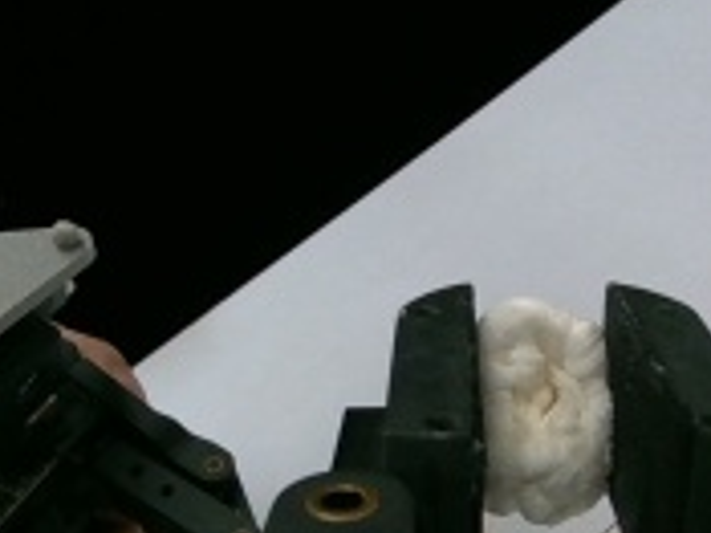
Pick the nearer of point (233, 412) and point (672, 274).

point (672, 274)

What's the as-the-crow-flies distance from point (176, 388) to point (497, 294)? Give it in millimetres. Digits only.

201

Work out how far point (607, 518) is from the camera's viewpoint. Give it in millimetres. Digits only.

253

Tell me how far into the scene point (497, 294) sits, measured from the camera. Give it in millimetres. Digits only.

375

Compared with point (176, 388), is point (587, 282) farther from the camera? Write 1 for yes and 0 for no.

0

Range to point (392, 518)? Give it in millimetres. Digits only.

67

